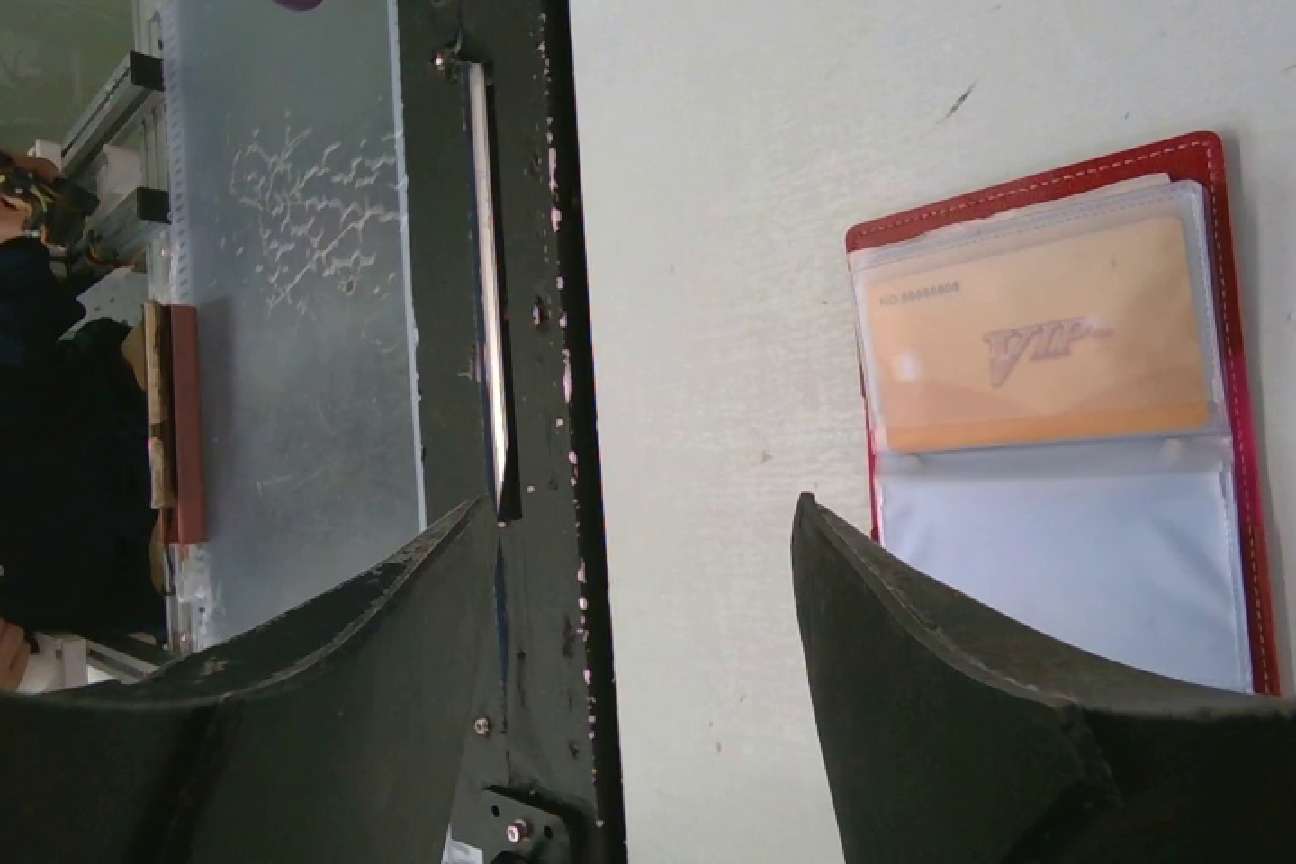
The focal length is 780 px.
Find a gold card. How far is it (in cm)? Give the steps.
Location: (1032, 341)
Endpoints: (1019, 249), (1049, 439)
Size in the image = sqrt((1049 - 1019)^2 + (439 - 249)^2) = 192 px
Real size: about 5.4 cm
Depth = focal length * real size / size in the image = 780 * 5.4 / 192 = 21.9 cm
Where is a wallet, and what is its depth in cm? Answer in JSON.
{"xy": [1070, 494], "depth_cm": 21.6}
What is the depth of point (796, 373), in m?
0.281
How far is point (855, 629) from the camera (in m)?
0.105
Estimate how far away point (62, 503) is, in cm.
86.7
